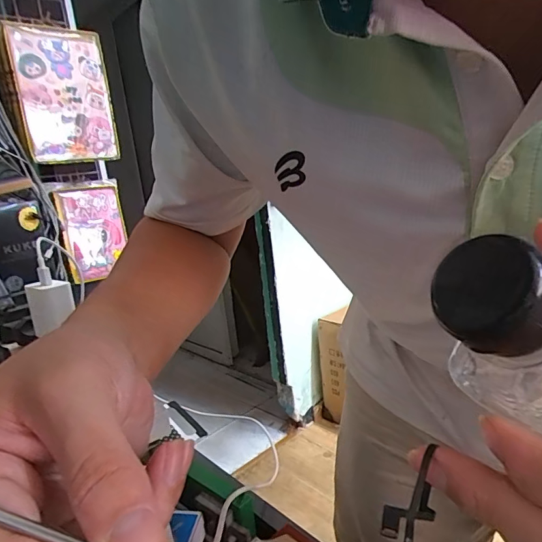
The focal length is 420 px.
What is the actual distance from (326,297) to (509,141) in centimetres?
164.8

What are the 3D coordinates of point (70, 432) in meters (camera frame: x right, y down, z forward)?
(-0.068, 0.055, 0.142)

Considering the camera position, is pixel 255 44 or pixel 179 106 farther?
pixel 179 106

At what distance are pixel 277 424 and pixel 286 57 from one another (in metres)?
1.813

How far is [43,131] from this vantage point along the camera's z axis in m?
0.883

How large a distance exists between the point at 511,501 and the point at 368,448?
386mm

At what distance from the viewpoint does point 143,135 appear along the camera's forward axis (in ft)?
8.384

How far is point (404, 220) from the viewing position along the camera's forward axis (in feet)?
0.794

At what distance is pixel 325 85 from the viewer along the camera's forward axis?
235mm

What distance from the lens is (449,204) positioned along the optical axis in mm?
224

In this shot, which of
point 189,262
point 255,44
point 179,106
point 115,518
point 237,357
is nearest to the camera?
point 115,518

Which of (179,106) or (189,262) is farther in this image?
(189,262)

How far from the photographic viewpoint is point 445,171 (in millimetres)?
215

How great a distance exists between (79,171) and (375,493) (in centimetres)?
99.7

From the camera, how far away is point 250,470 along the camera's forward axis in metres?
1.576

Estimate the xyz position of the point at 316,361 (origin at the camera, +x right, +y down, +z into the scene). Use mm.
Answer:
(196, 389, 1800)

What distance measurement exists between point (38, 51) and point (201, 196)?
746 mm

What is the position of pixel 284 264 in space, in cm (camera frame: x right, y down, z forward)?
(5.3, -2.4, 162.8)

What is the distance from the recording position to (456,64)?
0.187 metres

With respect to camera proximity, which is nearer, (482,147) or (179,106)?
(482,147)

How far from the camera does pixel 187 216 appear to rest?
0.366 metres

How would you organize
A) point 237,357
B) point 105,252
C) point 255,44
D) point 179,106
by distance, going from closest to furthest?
point 255,44
point 179,106
point 105,252
point 237,357

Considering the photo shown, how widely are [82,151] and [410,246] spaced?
0.901m
